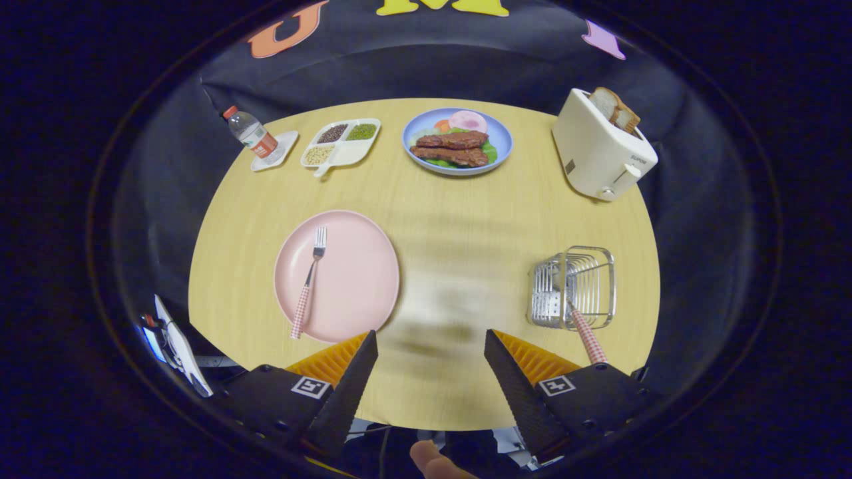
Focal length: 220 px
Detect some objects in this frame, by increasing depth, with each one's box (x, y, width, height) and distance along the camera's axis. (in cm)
metal wire basket: [527, 245, 89, 86], 27.4 cm
pink plate: [274, 210, 125, 133], 28.8 cm
fork with checkered handle: [290, 226, 37, 113], 30.3 cm
brown meat: [411, 146, 77, 21], 31.6 cm
brown meat: [416, 131, 73, 19], 32.4 cm
blue plate: [402, 108, 111, 68], 35.8 cm
white divided dish: [301, 118, 80, 60], 36.2 cm
white divided dish: [250, 130, 48, 42], 39.6 cm

